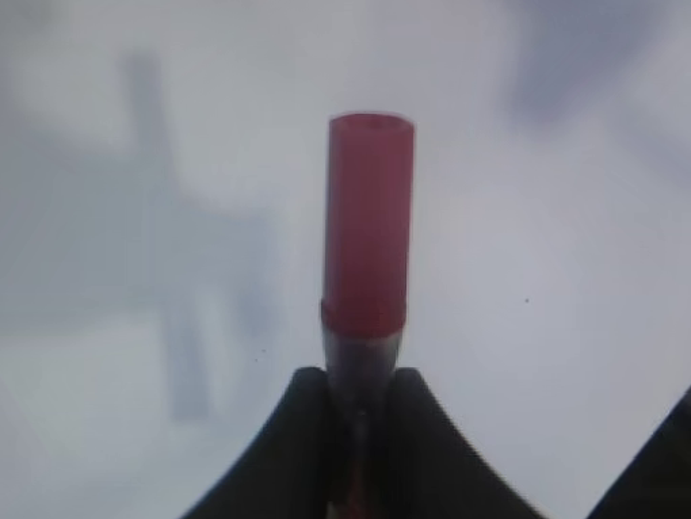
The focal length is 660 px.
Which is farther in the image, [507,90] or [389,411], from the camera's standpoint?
[507,90]

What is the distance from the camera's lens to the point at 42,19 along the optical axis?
9.15 inches

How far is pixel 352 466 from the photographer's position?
0.113m

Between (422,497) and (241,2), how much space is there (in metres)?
0.203

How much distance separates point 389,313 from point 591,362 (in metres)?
0.200

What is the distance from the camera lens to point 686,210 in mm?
269

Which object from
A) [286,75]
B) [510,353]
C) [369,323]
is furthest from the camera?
[510,353]

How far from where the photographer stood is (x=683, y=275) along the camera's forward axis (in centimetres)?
27.4

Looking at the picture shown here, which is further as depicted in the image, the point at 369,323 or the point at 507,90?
the point at 507,90

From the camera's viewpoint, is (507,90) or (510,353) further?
(510,353)

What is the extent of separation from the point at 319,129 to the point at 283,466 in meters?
0.179

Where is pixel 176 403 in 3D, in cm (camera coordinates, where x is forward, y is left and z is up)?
(26.3, 6.6, -5.6)

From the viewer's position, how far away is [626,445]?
0.941ft

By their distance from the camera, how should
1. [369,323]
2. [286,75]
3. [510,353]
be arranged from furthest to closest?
[510,353], [286,75], [369,323]

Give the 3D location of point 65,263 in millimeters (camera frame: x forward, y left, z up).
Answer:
(249, 104, -1)

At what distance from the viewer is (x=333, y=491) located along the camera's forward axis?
0.376 ft

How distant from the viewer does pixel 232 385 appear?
0.264m

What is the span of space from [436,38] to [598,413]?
6.58 inches

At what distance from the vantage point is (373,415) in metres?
0.110

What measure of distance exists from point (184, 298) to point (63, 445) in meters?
0.074

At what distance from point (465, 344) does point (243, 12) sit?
153 millimetres

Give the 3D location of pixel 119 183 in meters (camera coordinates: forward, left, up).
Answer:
(0.245, 0.083, 0.028)

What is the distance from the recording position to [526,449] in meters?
0.282
